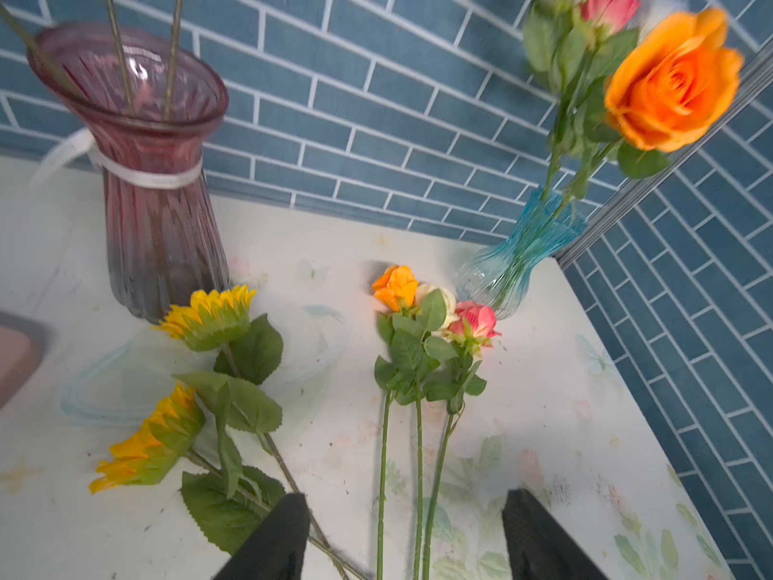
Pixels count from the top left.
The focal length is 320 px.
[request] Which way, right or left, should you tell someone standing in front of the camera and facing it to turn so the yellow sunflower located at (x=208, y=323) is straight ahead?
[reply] right
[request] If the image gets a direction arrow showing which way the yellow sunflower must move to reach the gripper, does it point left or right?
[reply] right
